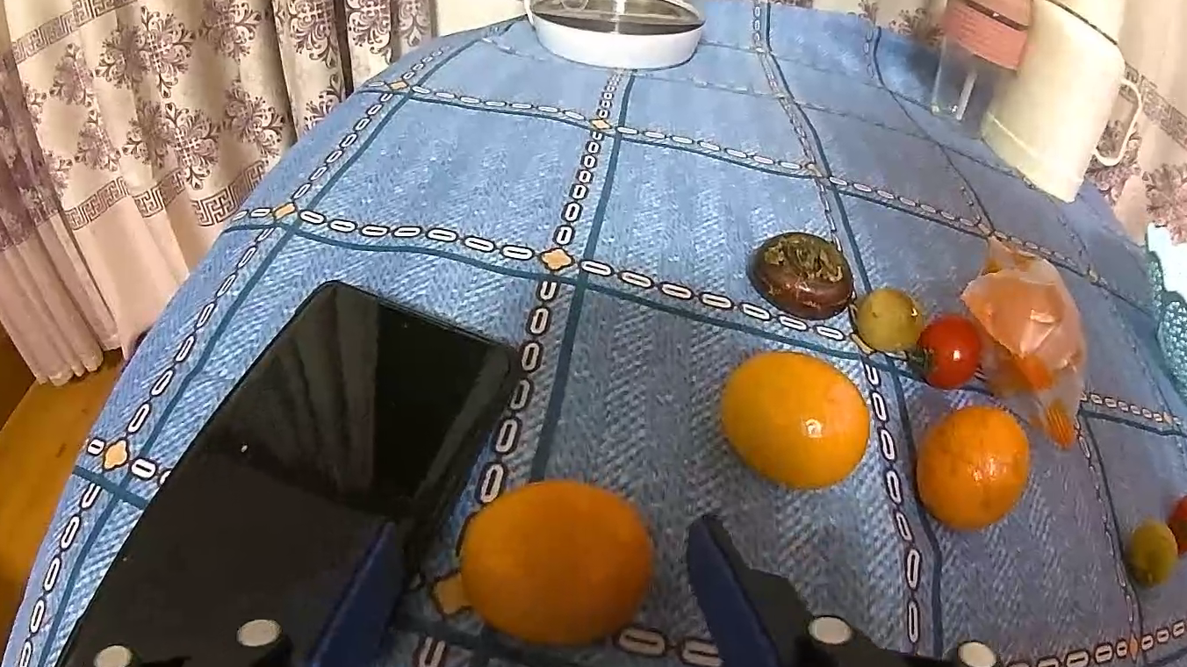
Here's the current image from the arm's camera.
Prompt: Which sits closer to the frame's left border: the orange at (557, 559) or the tomato at (946, 349)?
Response: The orange.

Prompt: If the photo were rotated 180 degrees, would the tomato at (946, 349) be to the left or right of the orange at (557, 559)?
Response: Left.

Prompt: If you index the photo as a matrix with rows counted from the top, does the orange at (557, 559) sit in an earlier row than the tomato at (946, 349)?
Response: No.

Prompt: If depth is the z coordinate along the optical axis, pointing away from the lens, is the depth of the green fruit at (888, 314) higher than that of the orange at (557, 559)?
Response: Yes.

